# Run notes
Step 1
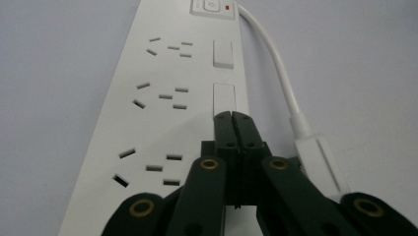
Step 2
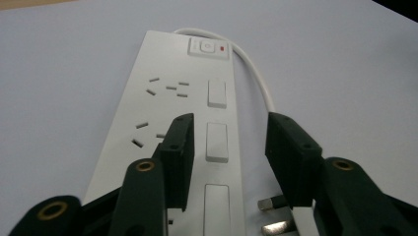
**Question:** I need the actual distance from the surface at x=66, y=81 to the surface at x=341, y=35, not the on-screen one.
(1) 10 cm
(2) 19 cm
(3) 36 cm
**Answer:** (3) 36 cm

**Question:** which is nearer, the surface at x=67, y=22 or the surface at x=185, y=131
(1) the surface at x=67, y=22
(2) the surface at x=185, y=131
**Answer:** (2) the surface at x=185, y=131

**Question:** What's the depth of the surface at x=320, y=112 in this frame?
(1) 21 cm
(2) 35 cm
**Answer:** (1) 21 cm

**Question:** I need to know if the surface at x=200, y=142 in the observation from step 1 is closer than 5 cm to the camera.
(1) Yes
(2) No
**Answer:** (2) No

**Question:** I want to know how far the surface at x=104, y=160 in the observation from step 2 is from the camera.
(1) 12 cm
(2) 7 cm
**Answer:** (1) 12 cm

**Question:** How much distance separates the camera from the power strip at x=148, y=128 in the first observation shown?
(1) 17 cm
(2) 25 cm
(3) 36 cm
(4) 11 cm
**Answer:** (4) 11 cm

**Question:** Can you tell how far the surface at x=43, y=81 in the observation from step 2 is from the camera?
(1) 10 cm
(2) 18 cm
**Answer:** (2) 18 cm

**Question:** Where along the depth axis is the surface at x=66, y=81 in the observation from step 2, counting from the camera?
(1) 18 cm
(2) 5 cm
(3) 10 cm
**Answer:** (1) 18 cm

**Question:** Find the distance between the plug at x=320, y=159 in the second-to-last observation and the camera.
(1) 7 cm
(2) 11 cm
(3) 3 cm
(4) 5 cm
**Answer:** (2) 11 cm

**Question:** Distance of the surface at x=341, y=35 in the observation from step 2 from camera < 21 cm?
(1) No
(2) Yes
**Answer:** (1) No

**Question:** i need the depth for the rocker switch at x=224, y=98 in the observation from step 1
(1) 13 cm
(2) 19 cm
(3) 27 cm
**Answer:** (1) 13 cm

